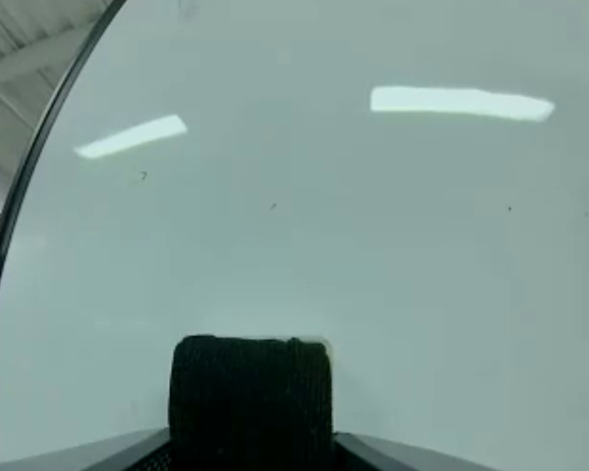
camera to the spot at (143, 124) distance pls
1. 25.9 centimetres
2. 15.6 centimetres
2.
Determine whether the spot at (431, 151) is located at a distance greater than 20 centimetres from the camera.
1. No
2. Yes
1.
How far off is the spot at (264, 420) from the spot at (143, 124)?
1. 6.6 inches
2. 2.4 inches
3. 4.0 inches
1.
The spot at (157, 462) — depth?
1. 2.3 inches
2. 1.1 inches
1.
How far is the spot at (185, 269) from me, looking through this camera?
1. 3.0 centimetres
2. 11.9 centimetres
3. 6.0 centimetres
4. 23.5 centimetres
2.
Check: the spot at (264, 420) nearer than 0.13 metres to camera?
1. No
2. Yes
2.
